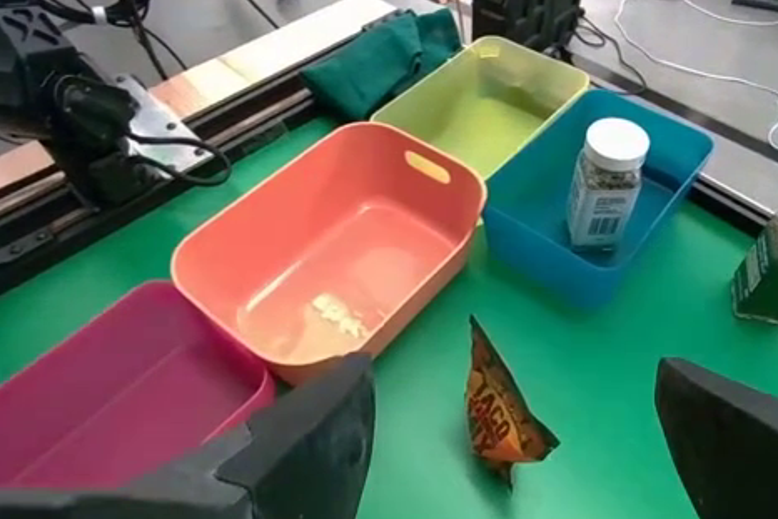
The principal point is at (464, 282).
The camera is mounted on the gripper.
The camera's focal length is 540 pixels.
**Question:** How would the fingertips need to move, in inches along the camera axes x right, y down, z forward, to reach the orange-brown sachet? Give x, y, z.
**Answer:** (0.5, 2.5, 7.0)

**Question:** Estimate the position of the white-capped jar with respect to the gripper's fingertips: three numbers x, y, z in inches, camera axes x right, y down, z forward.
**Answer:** (3.5, -3.7, 11.2)

